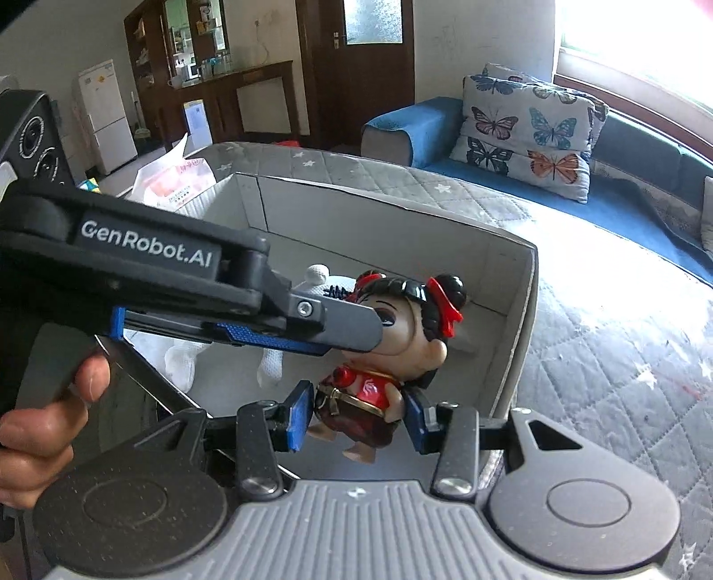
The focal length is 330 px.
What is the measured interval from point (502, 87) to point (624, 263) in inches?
36.45

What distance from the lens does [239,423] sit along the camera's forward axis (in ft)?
0.266

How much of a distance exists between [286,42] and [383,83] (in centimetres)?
85.2

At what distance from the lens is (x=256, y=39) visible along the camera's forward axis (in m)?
1.807

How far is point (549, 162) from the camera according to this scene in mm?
853

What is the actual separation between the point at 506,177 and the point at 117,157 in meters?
3.410

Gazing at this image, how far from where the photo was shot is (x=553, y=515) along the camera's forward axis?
0.045 m

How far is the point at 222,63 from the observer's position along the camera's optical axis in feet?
6.314

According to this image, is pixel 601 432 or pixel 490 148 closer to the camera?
pixel 601 432

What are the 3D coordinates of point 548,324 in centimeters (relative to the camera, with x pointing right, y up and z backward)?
(14.4, -0.8, -23.1)

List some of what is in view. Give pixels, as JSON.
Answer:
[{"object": "white box", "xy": [517, 321]}]

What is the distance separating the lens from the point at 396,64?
1627mm

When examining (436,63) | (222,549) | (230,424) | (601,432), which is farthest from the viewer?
(436,63)

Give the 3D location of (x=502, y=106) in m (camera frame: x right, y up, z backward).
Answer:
(0.468, 0.694, -0.889)

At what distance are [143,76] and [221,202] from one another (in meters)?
3.459

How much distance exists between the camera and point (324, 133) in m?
2.225

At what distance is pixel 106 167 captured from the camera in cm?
232.3

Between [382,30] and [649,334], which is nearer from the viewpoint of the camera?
[649,334]
